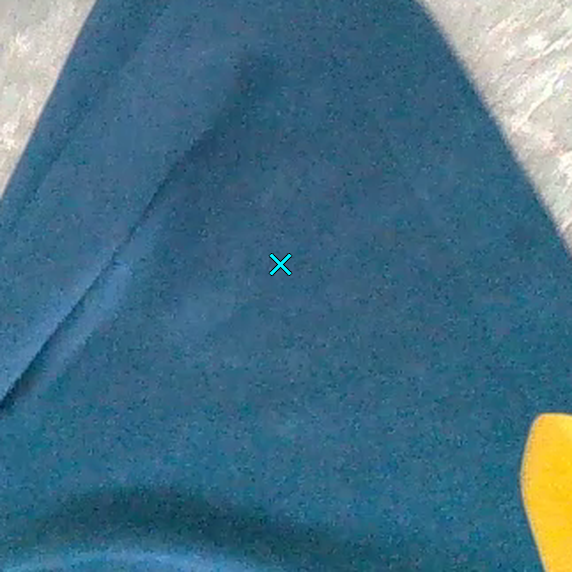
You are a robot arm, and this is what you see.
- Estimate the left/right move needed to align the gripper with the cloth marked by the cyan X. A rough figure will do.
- right: 1 cm
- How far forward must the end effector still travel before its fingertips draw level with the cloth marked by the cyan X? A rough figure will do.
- 9 cm
